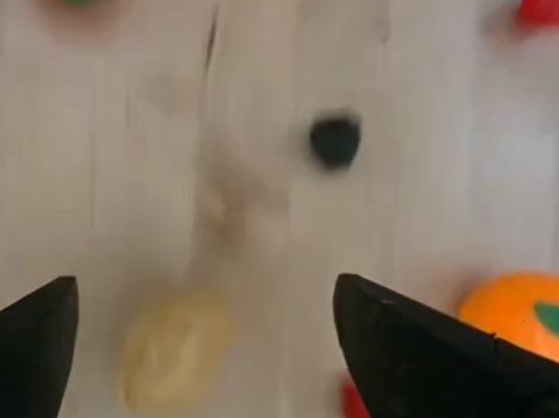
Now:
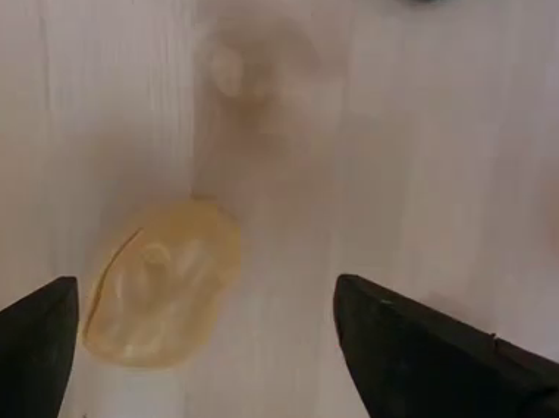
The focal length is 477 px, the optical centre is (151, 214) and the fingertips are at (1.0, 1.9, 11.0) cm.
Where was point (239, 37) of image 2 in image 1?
[223, 184]
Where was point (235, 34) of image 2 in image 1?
[221, 182]
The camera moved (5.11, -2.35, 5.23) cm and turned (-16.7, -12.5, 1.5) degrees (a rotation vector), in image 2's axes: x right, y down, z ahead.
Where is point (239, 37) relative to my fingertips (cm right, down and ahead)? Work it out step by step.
Same point in image 1: (223, 184)
Lens distortion: small
With the camera's turn undone = (223, 184) rotated by (16.7, 12.5, -1.5) degrees = (342, 27)
Disparity in x = 342 - 239 = 103 px
Pixels from centre = 342 - 151 = 191 px
Depth = (focal length * move right - pixels from centre * move ahead) / disparity = (477 * 5.11 - 191 * 5.23) / 103 = (2437.47 - 998.93) / 103 = 1438.54 / 103 = 14.0 cm
Right of the camera = (x - centre x) * depth / focal length = (239 - 151) * 14.0 / 477 = 2.6 cm
Down from the camera = (y - centre y) * depth / focal length = (37 - 214) * 14.0 / 477 = -5.2 cm
From the fingertips = (right, down, depth) - fingertips = (2.6, -5.2, 14.0) - (1.0, 1.9, 11.0) = (1.6, -7.1, 3.0) cm
Would the fingertips close on that exact spot? no
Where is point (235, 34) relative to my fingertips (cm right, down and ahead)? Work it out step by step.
Same point in image 1: (221, 182)
Lens distortion: small
With the camera's turn undone = (221, 182) rotated by (16.7, 12.5, -1.5) degrees = (339, 24)
Disparity in x = 339 - 235 = 104 px
Pixels from centre = 339 - 151 = 188 px
Depth = (focal length * move right - pixels from centre * move ahead) / disparity = (477 * 5.11 - 188 * 5.23) / 104 = (2437.47 - 983.24) / 104 = 1454.23 / 104 = 14.0 cm
Right of the camera = (x - centre x) * depth / focal length = (235 - 151) * 14.0 / 477 = 2.5 cm
Down from the camera = (y - centre y) * depth / focal length = (34 - 214) * 14.0 / 477 = -5.3 cm
From the fingertips = (right, down, depth) - fingertips = (2.5, -5.3, 14.0) - (1.0, 1.9, 11.0) = (1.5, -7.2, 3.0) cm
Would the fingertips close on that exact spot? no
